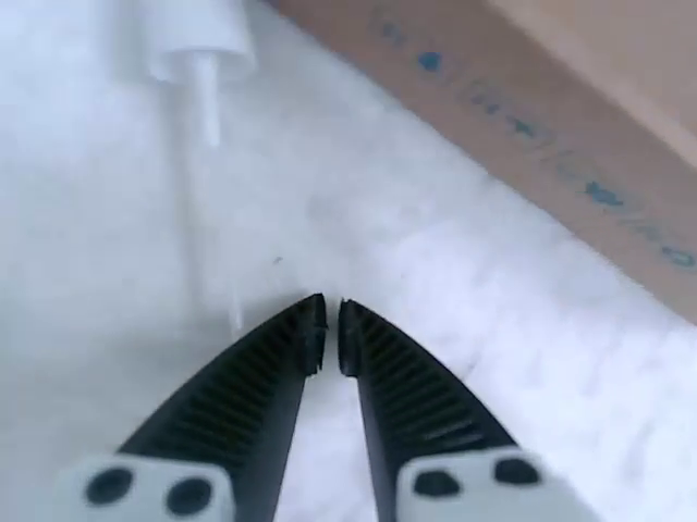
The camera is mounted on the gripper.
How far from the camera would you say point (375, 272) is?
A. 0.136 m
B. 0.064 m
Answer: A
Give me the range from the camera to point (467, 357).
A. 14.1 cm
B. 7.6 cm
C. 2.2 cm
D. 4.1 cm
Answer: A
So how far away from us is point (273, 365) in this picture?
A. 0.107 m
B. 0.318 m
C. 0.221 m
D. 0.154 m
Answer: A
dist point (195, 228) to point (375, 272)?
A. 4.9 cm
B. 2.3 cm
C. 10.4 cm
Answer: A
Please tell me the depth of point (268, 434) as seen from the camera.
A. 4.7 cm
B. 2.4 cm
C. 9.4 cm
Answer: C
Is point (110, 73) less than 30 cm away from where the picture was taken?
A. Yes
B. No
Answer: A
